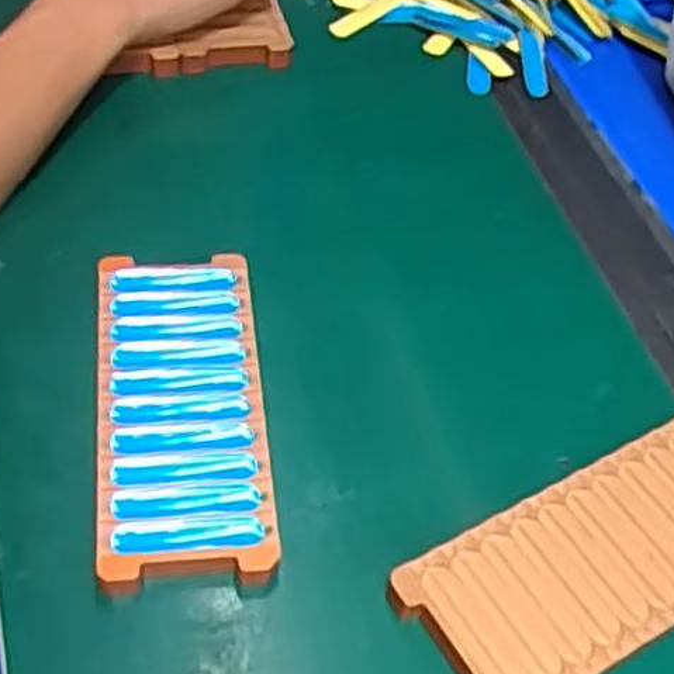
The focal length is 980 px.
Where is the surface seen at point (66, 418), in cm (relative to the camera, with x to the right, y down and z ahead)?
(-12.4, 3.7, 44.5)

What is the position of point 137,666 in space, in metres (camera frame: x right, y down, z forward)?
(-0.078, 0.129, 0.381)

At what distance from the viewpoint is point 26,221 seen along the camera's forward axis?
20.34 inches

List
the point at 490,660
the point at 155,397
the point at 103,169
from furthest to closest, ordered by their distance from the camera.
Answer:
the point at 103,169, the point at 155,397, the point at 490,660

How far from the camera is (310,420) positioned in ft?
1.544

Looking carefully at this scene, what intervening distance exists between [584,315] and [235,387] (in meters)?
0.203

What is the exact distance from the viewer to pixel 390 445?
1.514ft

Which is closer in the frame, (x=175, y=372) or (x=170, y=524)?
(x=170, y=524)

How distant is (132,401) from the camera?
0.438m

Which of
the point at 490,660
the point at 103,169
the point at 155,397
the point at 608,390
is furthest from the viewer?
the point at 103,169

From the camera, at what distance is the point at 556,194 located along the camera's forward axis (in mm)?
595

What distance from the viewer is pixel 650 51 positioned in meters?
0.680

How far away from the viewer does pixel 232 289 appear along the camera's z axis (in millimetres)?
490

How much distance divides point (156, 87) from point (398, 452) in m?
0.291

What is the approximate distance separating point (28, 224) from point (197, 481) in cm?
18.7

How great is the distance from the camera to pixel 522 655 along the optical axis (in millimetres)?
389

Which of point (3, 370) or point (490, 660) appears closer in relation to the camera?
point (490, 660)

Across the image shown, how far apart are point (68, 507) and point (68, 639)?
0.191 ft

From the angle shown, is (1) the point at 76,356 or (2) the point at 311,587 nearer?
(2) the point at 311,587

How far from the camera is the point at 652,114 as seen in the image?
654 mm

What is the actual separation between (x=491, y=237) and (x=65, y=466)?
274 mm

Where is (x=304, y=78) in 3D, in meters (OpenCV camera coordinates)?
(-0.021, -0.169, 0.642)
